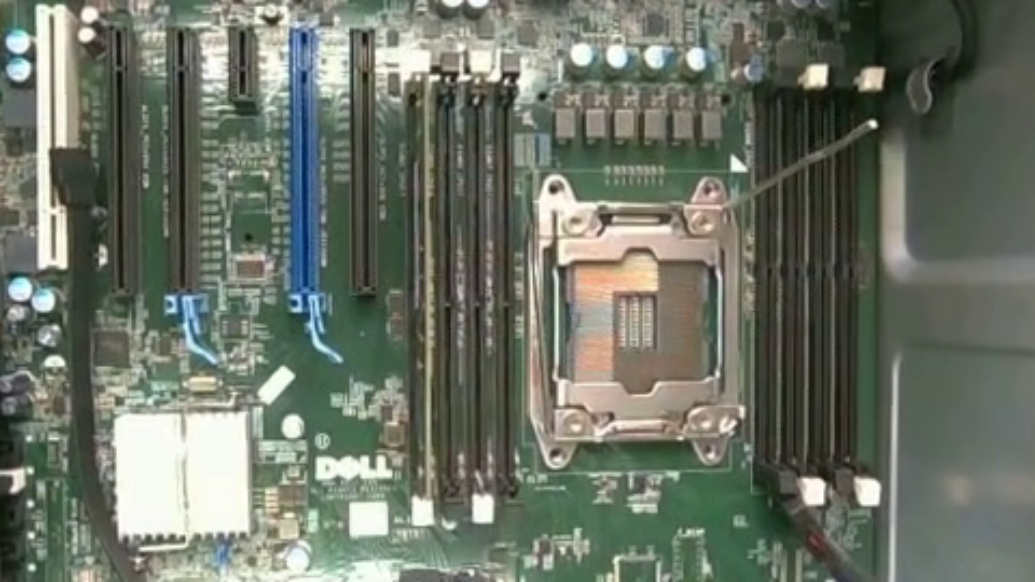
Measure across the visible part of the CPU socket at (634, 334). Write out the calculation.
Real size ≈ 8.4 cm
Edges: (633, 204), (636, 441)
Size in the image = √((636 - 633)² + (441 - 204)²) = 237 px
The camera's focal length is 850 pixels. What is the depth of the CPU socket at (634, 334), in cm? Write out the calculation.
Depth = focal length · real size / size in the image = 850 · 8.4 / 237 = 30.1 cm
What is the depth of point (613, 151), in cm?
30.1
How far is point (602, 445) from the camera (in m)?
0.303
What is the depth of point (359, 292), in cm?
28.8
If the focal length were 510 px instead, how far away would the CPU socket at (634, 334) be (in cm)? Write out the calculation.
Depth = focal length · real size / size in the image = 510 · 8.4 / 237 = 18.1 cm
